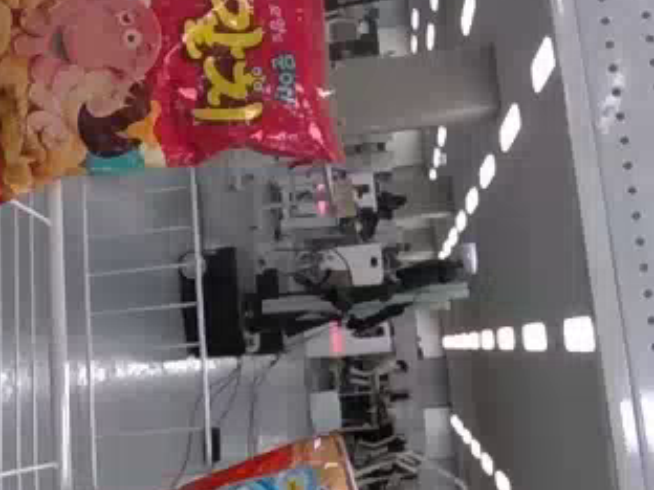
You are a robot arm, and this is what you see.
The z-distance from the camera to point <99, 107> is 0.457 m.
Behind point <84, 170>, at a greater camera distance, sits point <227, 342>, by 3.782 m.
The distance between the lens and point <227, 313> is 4.260 m.
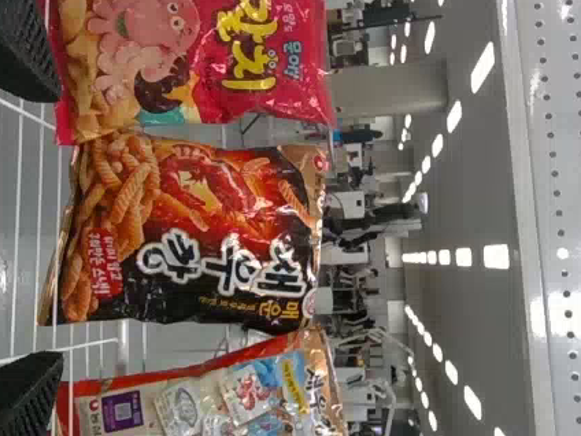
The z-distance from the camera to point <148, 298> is 0.405 m.
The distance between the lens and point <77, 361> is 0.421 m.
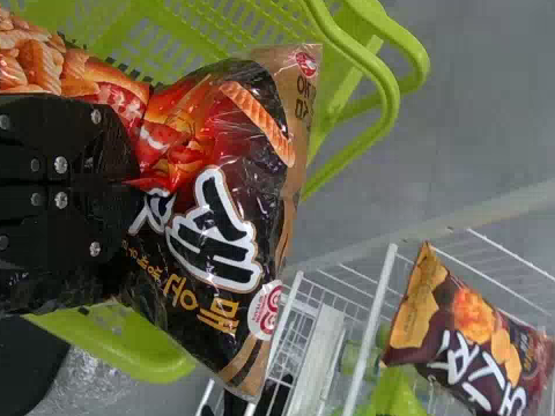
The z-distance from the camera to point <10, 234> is 0.115 m.
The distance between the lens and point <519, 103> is 1.734 m.
